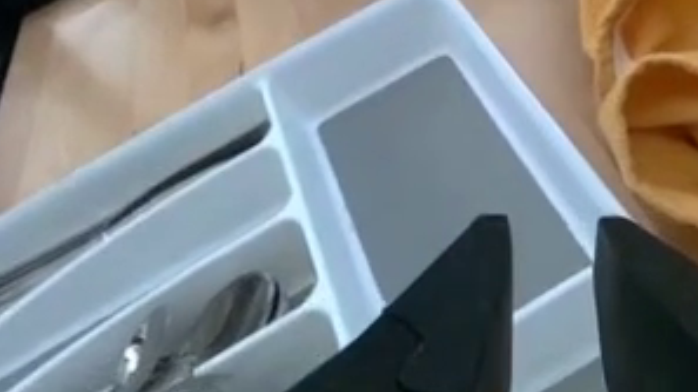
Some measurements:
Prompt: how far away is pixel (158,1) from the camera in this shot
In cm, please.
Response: 70.6cm

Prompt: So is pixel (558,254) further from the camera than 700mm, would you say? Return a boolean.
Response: false

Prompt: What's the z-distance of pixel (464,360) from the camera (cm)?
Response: 6.6cm

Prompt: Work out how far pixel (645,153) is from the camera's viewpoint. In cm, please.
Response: 30.9cm

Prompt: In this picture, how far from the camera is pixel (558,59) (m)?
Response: 0.435m

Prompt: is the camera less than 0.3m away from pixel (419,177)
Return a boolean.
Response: false

